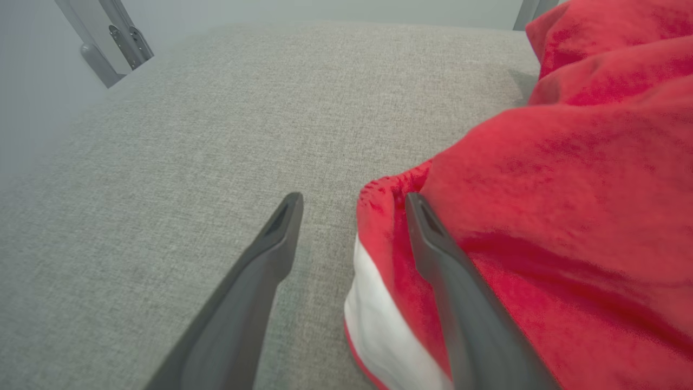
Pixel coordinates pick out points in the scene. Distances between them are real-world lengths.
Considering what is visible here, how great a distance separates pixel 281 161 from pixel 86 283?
11.4 centimetres

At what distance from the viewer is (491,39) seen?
25.3 centimetres

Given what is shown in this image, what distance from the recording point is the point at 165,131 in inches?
7.47

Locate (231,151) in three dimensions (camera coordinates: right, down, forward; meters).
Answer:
(-0.074, -0.022, 0.169)

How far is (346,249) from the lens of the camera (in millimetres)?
123

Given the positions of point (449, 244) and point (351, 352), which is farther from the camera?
point (351, 352)

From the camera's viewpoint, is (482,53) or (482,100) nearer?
(482,100)

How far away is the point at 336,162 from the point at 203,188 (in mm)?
78

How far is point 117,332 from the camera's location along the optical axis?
0.109 m

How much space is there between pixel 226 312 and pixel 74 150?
8.87 inches

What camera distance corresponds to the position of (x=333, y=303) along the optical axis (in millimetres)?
110

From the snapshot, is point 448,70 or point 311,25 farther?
point 311,25

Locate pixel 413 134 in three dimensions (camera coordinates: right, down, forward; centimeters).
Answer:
(4.1, -3.2, 16.6)

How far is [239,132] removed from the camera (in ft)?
0.590

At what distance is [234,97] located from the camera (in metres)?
0.208

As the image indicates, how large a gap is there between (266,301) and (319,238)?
5.4 cm

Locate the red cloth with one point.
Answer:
(541, 189)

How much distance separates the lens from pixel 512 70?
20.8 cm
